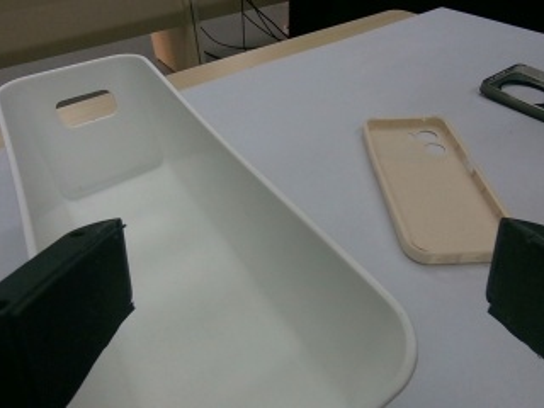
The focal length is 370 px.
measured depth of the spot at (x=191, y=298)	22.8 cm
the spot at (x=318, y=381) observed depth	18.8 cm
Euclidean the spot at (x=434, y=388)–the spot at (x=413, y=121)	25.0 cm
